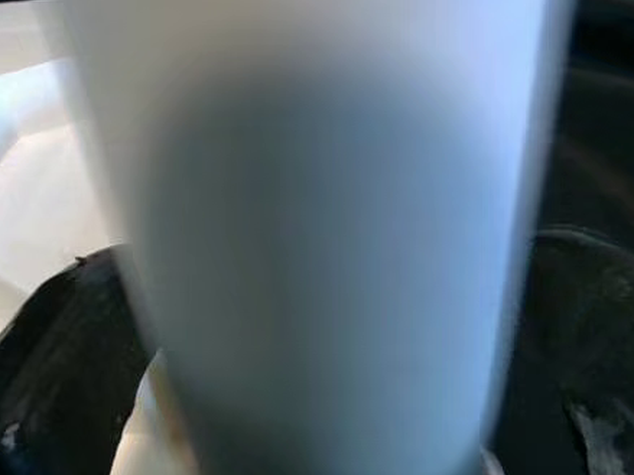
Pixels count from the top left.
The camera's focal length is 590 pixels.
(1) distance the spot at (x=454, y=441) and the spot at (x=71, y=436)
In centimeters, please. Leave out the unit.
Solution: 4.4
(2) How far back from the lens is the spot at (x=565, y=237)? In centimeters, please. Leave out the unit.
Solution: 7.6
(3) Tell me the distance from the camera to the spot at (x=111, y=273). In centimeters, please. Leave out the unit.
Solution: 7.3
